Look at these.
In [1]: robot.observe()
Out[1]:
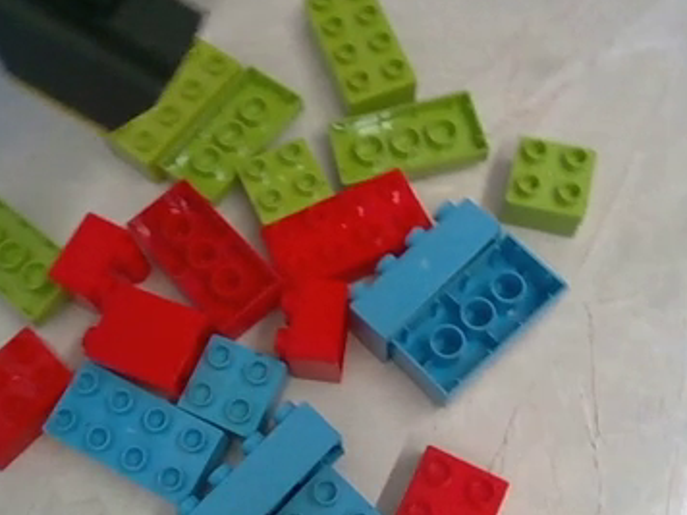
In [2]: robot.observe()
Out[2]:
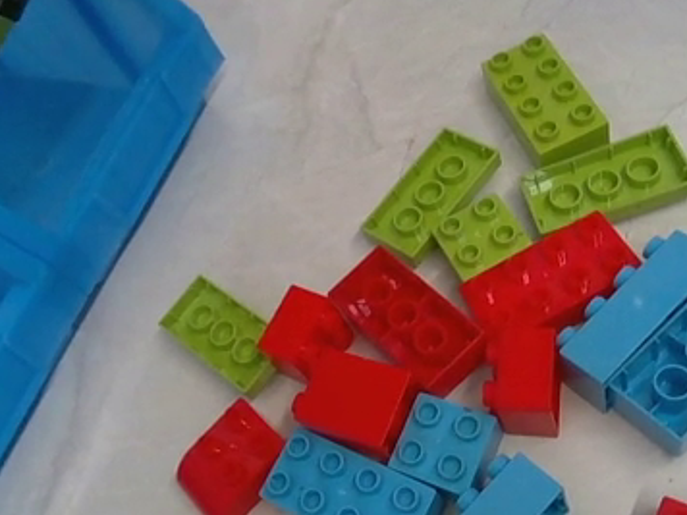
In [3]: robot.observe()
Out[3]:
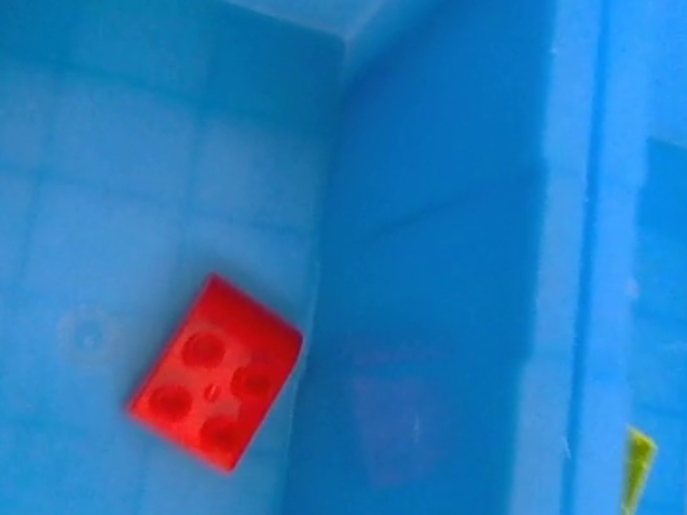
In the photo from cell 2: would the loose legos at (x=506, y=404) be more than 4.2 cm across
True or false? False
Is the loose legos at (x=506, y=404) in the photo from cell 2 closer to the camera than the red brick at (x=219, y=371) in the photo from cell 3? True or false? False
